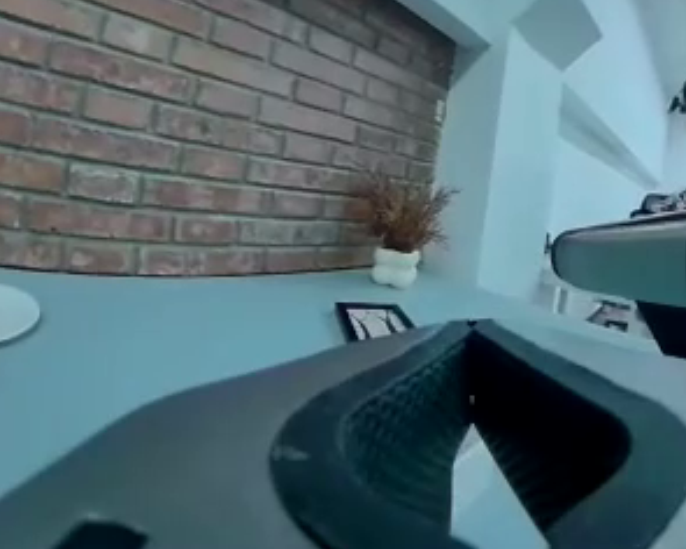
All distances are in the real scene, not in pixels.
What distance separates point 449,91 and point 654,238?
968 mm

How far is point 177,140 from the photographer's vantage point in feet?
1.941

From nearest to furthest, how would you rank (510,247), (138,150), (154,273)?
(138,150)
(154,273)
(510,247)

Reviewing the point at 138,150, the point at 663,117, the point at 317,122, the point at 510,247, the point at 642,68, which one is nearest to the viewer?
the point at 138,150

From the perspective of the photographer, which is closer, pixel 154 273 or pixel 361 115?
pixel 154 273

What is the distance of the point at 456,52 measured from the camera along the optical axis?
2.801ft

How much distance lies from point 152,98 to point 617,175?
10.347ft

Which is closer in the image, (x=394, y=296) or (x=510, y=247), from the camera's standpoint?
(x=394, y=296)

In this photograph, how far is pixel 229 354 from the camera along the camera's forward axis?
468 millimetres

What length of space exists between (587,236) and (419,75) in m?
0.876

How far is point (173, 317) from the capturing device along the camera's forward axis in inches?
20.80

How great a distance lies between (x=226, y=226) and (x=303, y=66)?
35.3cm

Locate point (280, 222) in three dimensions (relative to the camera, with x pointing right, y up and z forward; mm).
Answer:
(-131, 103, 752)

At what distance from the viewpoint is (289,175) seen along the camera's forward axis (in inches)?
28.72

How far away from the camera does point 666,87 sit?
2.586m

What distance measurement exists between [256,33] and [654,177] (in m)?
3.977

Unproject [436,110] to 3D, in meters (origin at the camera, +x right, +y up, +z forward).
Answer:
(0.250, 0.461, 0.903)

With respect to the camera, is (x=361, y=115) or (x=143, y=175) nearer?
(x=143, y=175)

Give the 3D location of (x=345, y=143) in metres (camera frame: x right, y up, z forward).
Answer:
(-0.005, 0.293, 0.777)

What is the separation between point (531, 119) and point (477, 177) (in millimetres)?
278

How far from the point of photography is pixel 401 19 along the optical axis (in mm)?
732

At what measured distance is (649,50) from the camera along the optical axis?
1.936 meters

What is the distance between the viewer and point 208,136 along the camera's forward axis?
0.615m
